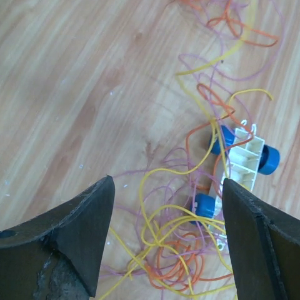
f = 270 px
> How far in front of the tool tip does the small toy cart @ [242, 159] sit along the tool axis, ignoring sideways offset?
0.07 meters.
> Need to know: does aligning with the small toy cart @ [242, 159] require a leftward move of the jaws? Answer yes or no.
No.
